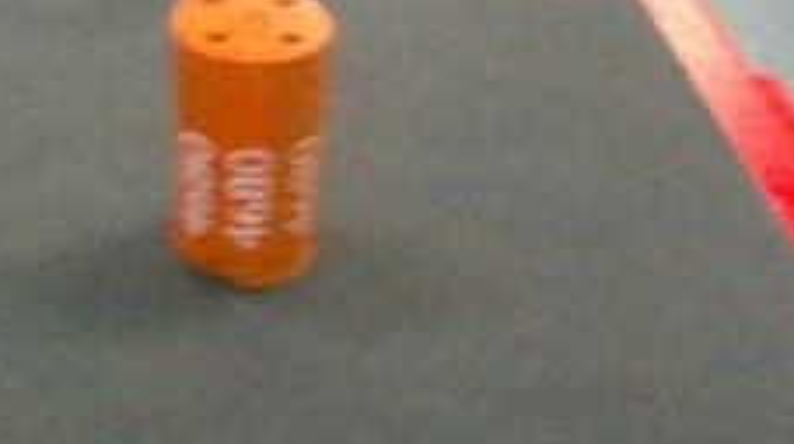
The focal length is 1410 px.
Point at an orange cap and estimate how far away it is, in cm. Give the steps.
Pixel: (243, 131)
Edge pixels: (173, 136), (323, 136)
Apparent size = 323 − 173 = 150 px
Actual size ≈ 4.3 cm
Distance = focal length × actual size / apparent size = 1410 × 4.3 / 150 = 40.4 cm
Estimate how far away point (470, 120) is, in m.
0.528
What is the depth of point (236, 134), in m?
0.398
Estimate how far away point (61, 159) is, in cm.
48.1
